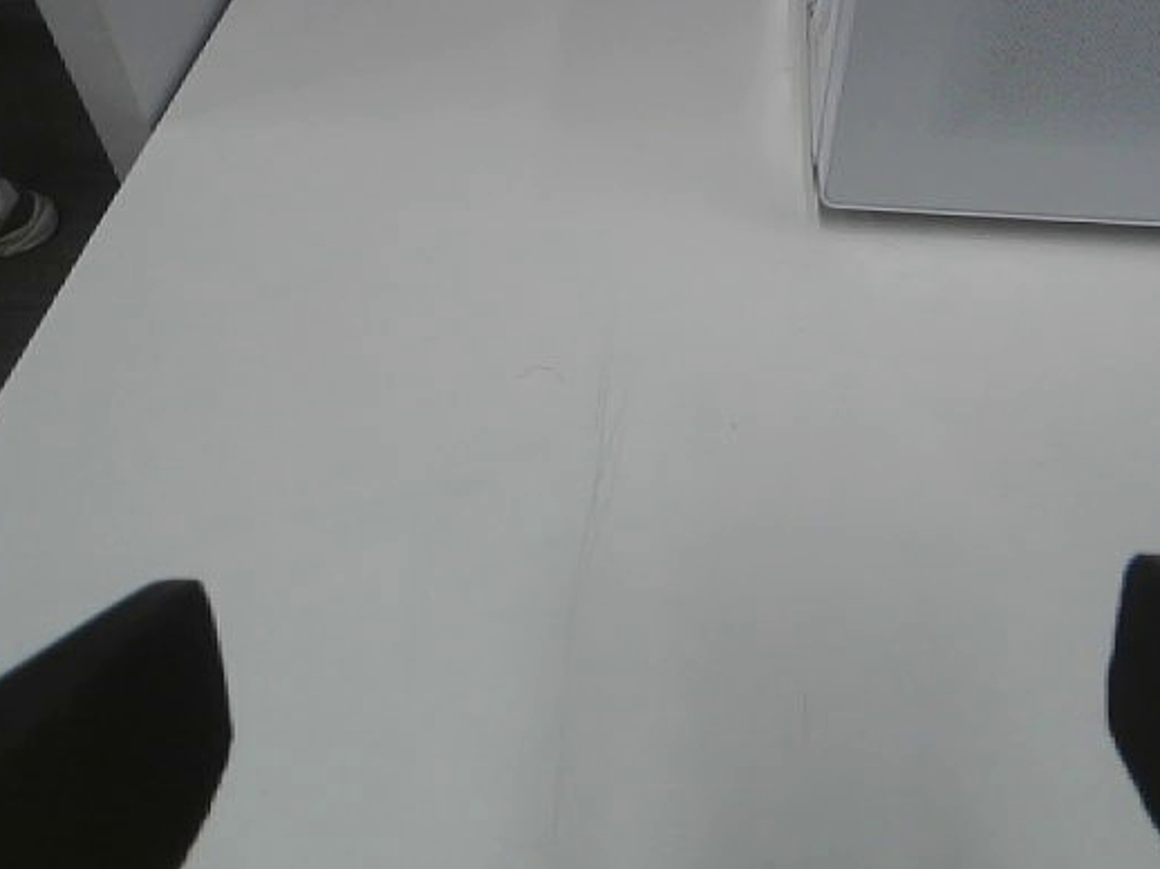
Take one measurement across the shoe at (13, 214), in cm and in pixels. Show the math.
Physical size: about 10.8 cm
Opposite edges: (13, 187), (13, 254)
Size in the image = 254 - 187 = 67 px
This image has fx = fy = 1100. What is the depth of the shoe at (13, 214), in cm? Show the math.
Distance = focal length * physical size / size in the image = 1100 * 10.8 / 67 = 177.3 cm
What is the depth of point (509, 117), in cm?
58.8
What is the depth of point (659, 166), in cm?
56.2
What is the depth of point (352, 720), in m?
0.366
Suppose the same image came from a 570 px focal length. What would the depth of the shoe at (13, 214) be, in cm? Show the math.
Distance = focal length * physical size / size in the image = 570 * 10.8 / 67 = 91.9 cm
